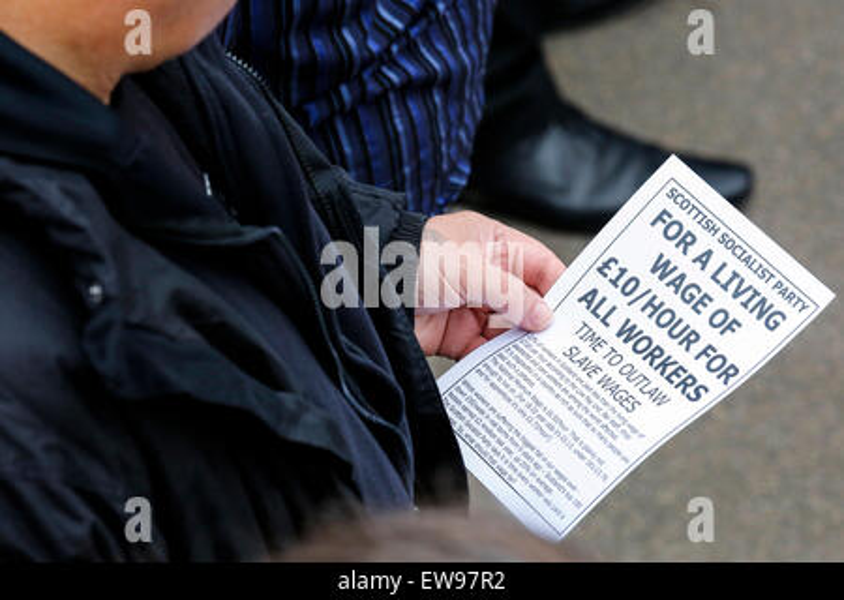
Input: From where this photo was taken, how far away is pixel 60,445 in meters? Answer in JSON.
Output: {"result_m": 0.684}
Input: From where this photo was taken, how far away is pixel 670,186 in meters? Answer in JSON.
Output: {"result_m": 0.934}
Input: From where this photo was taken, how far away is the black leather shoe at 578,171 in meters? Answer in JSON.
Output: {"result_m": 1.512}
Input: From where this photo was taken, how far away is pixel 276,501 in meters? Answer in JSON.
Output: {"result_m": 0.743}
Input: From where this photo was taken, how far away is pixel 674,171 in meters? Answer in JSON.
Output: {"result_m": 0.932}
Input: How far from pixel 60,445 is the black leather shoe at 578,171 in meters? Answer in JSON.
Output: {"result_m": 0.895}
Input: Please compute the straight-line distance between pixel 670,186 and pixel 674,171. [meters] Answer in JSON.
Output: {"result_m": 0.009}
